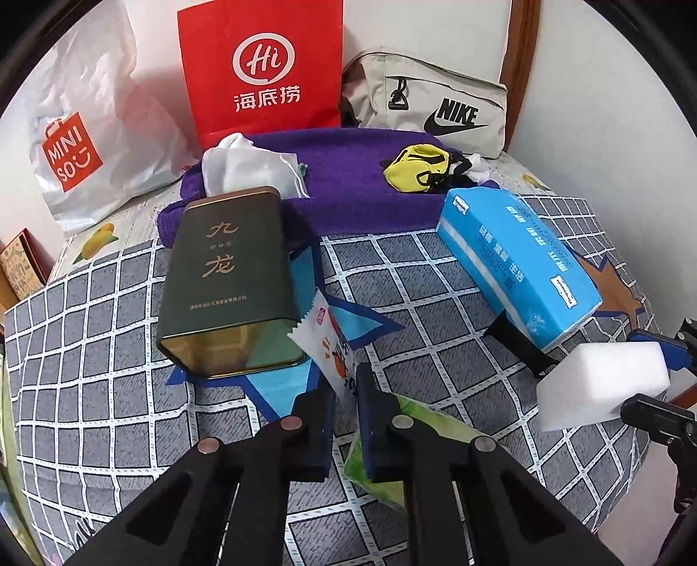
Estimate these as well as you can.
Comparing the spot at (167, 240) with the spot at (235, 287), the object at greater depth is the spot at (167, 240).
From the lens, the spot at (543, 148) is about 46.3 cm away.
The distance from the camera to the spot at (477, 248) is 20.2 cm.
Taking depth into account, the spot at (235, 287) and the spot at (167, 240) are 11.5 cm apart.
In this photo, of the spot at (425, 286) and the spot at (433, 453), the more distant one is the spot at (425, 286).
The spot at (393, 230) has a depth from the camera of 24.8 cm.
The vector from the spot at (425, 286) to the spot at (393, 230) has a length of 6.9 cm.
